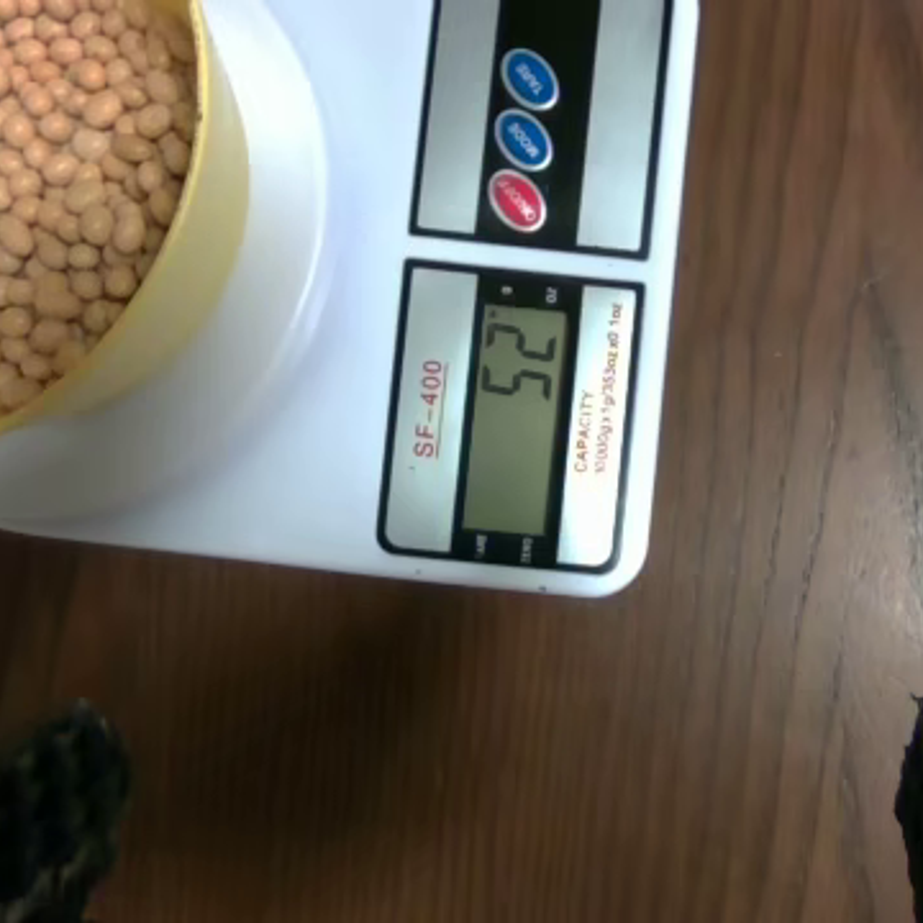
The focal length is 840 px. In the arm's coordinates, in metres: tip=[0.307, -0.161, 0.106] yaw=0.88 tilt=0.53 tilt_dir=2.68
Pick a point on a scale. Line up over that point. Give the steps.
Scale: pixel (393, 426)
Spot straight below the gripper: (574, 625)
Error right in the picture ≈ -0.041 m
Error up in the picture ≈ 0.047 m
Picture right, in the arm's axes = (cos(yaw), sin(yaw)) = (cos(0.88), sin(0.88)) = (0.637, 0.771)
Picture up, in the arm's axes = (-sin(yaw), cos(yaw)) = (-0.771, 0.637)
Move = error right · picture right + error up · picture up = -0.041 · (0.637, 0.771) + 0.047 · (-0.771, 0.637) = (-0.062, -0.002) m
New position = tip + move = (0.307, -0.161) + (-0.062, -0.002) = (0.245, -0.163) m
Distance to move = √((-0.062)² + (-0.002)²) = 0.062 m
Lined up before the move (within 0.02 m)? 0.062 ≥ 0.02, so no
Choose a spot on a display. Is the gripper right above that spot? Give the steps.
Display: pixel (524, 332)
Spot straight below the gripper: (574, 625)
Error right in the picture ≈ -0.011 m
Error up in the picture ≈ 0.070 m
Picture right, in the arm's axes = (cos(yaw), sin(yaw)) = (cos(0.88), sin(0.88)) = (0.637, 0.771)
Picture up, in the arm's axes = (-sin(yaw), cos(yaw)) = (-0.771, 0.637)
Move = error right · picture right + error up · picture up = -0.011 · (0.637, 0.771) + 0.070 · (-0.771, 0.637) = (-0.061, 0.036) m
New position = tip + move = (0.307, -0.161) + (-0.061, 0.036) = (0.246, -0.125) m
Distance to move = √((-0.061)² + 0.036²) = 0.071 m
Lined up (within 0.02 m)? 0.071 ≥ 0.02, so no
